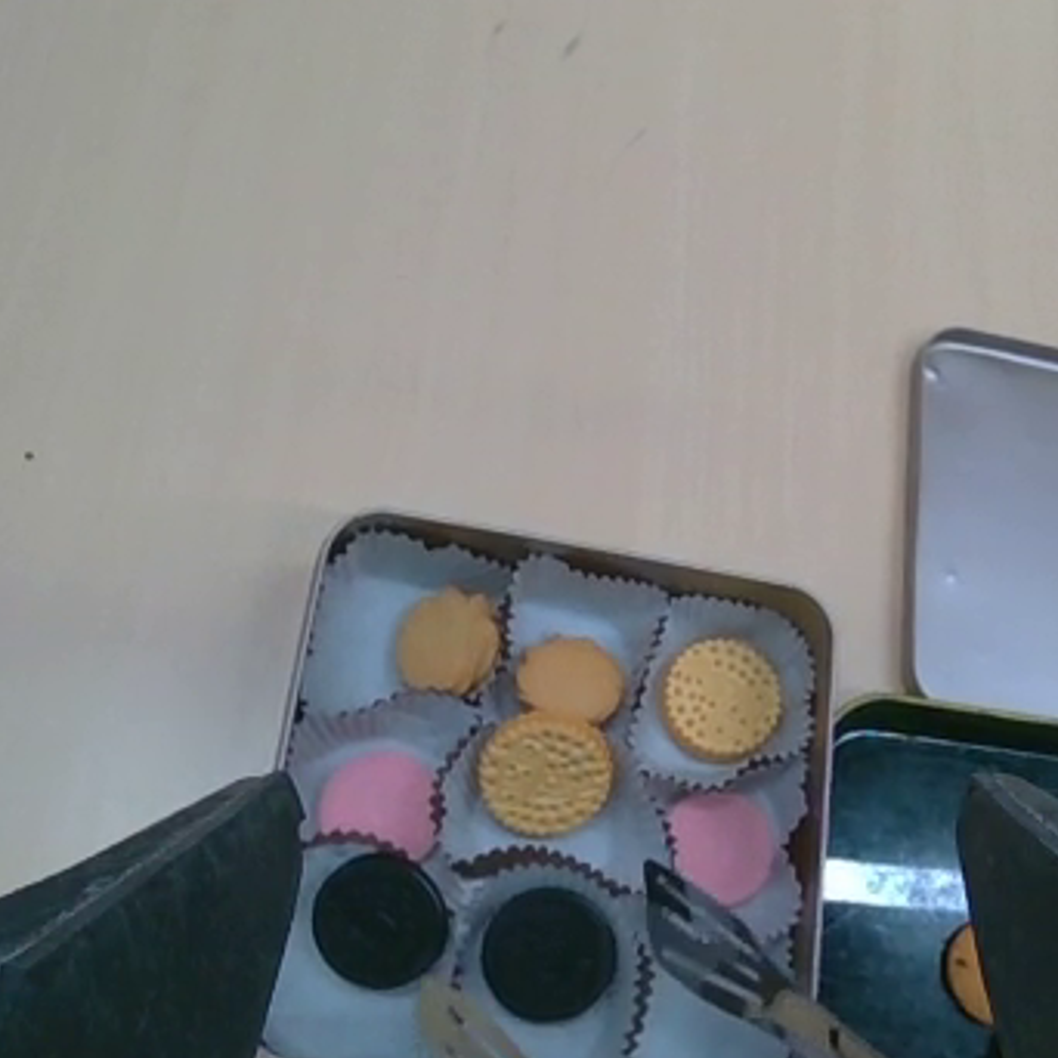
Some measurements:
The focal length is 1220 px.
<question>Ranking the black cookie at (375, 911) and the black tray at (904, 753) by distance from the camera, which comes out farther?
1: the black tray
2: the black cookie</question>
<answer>1</answer>
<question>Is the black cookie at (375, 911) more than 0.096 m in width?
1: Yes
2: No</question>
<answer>2</answer>
